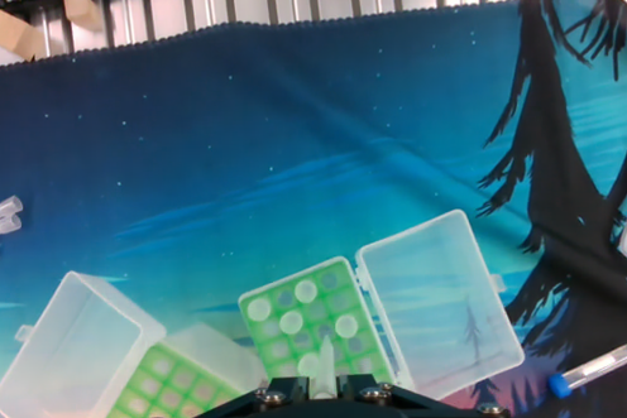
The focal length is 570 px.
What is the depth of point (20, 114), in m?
0.556
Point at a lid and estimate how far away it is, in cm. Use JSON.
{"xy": [422, 275], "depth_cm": 54.6}
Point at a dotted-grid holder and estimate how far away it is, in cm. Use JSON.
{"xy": [307, 308], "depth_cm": 41.1}
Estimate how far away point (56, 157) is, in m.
0.555
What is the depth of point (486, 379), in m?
0.546
